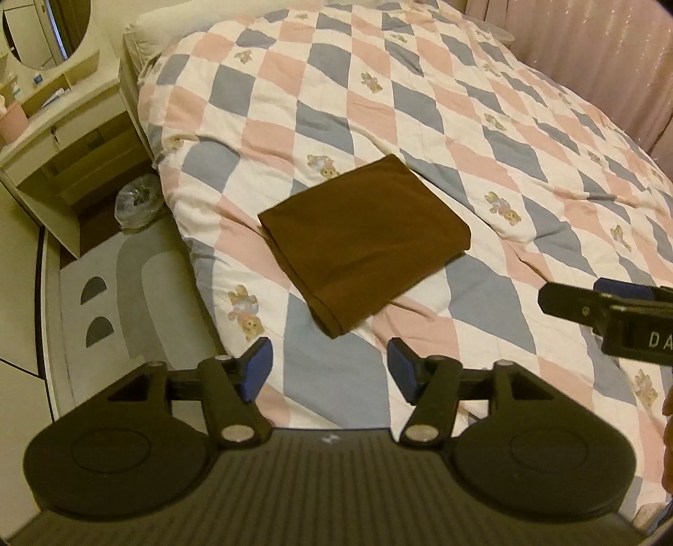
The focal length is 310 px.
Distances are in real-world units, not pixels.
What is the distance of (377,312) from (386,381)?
95 millimetres

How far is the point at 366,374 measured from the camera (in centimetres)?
37.4

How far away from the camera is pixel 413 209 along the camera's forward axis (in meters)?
0.48

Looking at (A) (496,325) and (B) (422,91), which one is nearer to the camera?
(A) (496,325)

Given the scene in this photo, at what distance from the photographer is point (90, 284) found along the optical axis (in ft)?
3.58

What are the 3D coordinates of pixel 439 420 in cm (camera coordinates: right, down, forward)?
(2.5, 3.6, 6.6)

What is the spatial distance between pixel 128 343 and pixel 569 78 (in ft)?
8.47

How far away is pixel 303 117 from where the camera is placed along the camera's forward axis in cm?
64.2

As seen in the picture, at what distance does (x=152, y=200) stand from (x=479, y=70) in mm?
1389

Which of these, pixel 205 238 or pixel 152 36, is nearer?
pixel 205 238

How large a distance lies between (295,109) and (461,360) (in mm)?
618

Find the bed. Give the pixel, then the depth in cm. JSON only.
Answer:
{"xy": [420, 139], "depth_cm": 63.9}

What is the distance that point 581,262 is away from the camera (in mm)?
476

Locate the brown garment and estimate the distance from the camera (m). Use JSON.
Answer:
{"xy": [361, 242], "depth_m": 0.457}

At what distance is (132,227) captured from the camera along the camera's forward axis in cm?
117.2

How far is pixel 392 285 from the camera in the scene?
16.64 inches

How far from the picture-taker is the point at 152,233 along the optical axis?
1190 millimetres

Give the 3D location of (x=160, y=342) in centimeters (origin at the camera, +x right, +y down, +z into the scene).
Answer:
(-60.9, 25.0, 97.2)

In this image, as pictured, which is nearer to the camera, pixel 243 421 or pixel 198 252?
pixel 243 421
